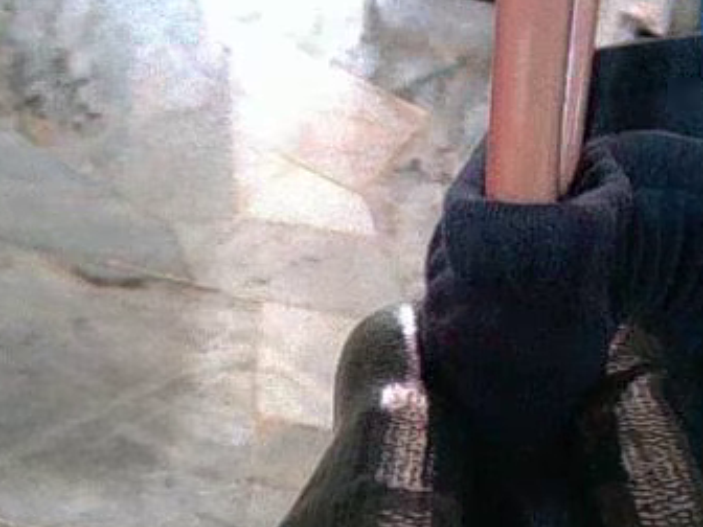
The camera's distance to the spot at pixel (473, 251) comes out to 2.7 in.
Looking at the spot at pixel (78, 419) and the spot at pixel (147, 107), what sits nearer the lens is the spot at pixel (78, 419).
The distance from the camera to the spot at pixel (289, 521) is 2.7 in.
